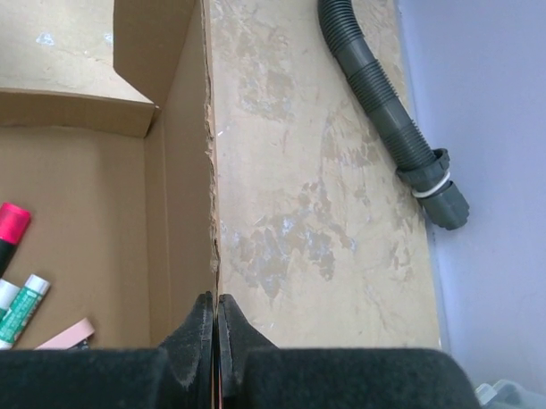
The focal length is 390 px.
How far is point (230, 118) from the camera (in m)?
0.48
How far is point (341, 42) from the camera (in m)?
0.53
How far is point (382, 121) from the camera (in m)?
0.54
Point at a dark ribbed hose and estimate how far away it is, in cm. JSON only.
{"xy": [421, 161], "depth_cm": 52.7}
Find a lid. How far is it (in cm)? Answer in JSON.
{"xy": [10, 222], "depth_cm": 34.8}
